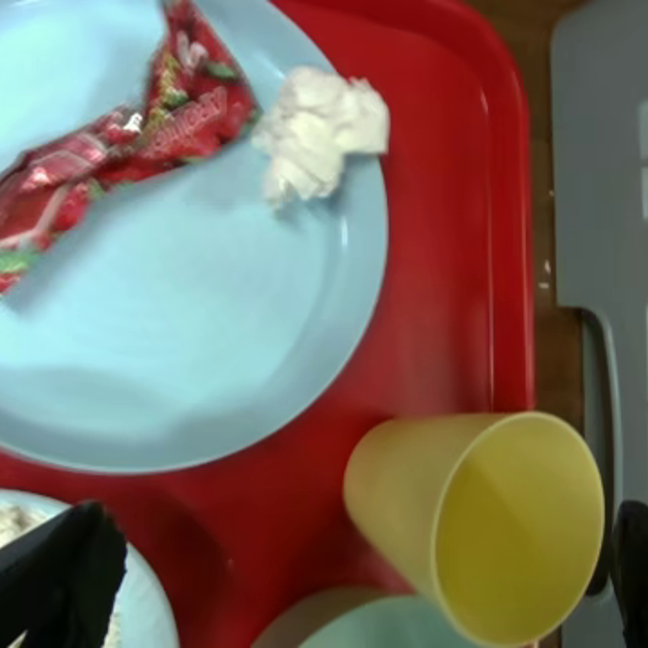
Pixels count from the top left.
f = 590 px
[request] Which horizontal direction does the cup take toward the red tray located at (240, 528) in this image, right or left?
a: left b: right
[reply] a: left
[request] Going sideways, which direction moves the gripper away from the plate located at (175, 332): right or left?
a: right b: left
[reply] a: right
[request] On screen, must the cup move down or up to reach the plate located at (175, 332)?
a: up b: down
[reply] a: up
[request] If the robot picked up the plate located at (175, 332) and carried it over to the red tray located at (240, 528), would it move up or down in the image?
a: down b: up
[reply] a: down
